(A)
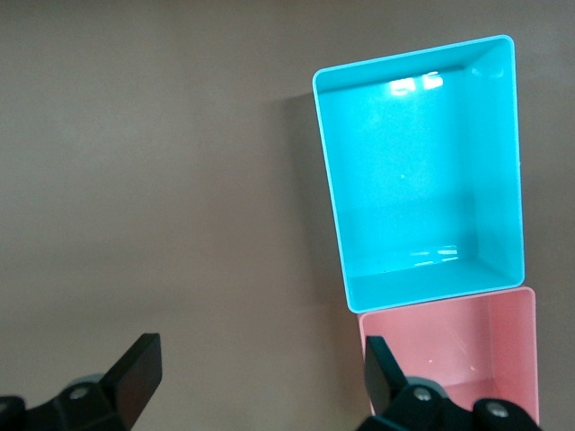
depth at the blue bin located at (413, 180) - 54.0 cm
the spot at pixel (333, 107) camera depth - 51.9 cm
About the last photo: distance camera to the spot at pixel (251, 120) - 52.1 cm
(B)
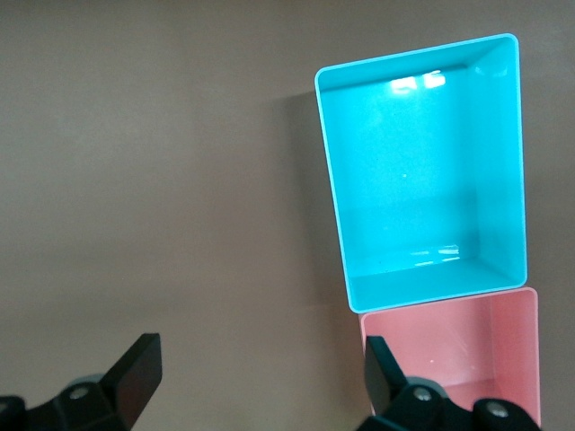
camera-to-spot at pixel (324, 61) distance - 50.1 cm
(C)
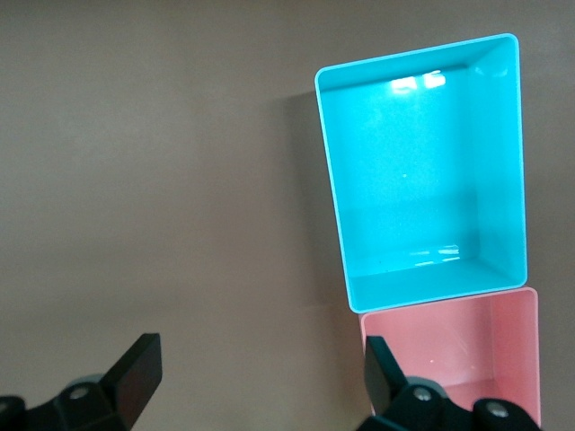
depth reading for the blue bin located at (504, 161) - 46.1 cm
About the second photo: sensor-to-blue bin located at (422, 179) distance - 53.7 cm
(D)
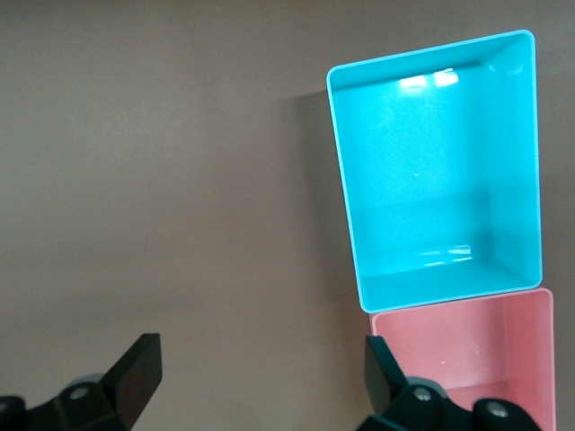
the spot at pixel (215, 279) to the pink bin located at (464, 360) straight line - 44.4 cm
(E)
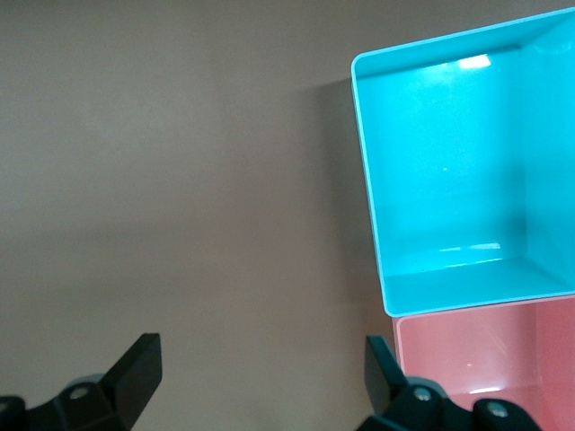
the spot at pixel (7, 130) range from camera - 52.2 cm
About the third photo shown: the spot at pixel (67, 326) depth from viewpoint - 58.8 cm
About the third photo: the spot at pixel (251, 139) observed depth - 52.4 cm
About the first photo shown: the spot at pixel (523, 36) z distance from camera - 49.6 cm
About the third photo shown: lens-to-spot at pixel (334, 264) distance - 56.4 cm
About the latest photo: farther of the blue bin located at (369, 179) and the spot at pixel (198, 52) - The spot at pixel (198, 52)
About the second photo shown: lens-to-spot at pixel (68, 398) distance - 10.3 cm
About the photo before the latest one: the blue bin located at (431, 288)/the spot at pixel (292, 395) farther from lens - The spot at pixel (292, 395)
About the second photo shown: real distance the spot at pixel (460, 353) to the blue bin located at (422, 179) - 31.3 cm
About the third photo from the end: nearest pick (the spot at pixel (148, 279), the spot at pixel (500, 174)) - The spot at pixel (500, 174)
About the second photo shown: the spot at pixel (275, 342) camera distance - 59.3 cm
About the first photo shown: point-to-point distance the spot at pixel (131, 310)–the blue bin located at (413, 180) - 51.0 cm
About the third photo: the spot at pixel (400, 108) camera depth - 51.6 cm
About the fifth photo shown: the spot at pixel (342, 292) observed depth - 55.0 cm
